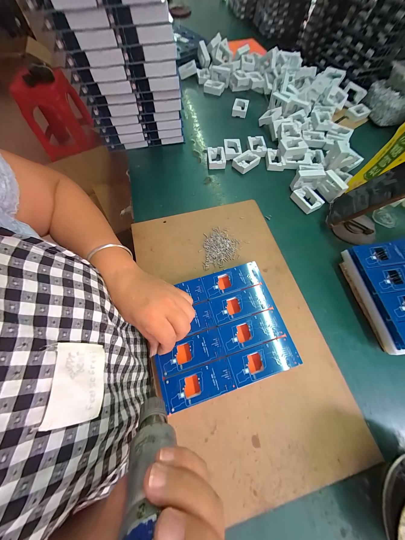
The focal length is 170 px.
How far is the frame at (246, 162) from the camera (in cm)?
41.0
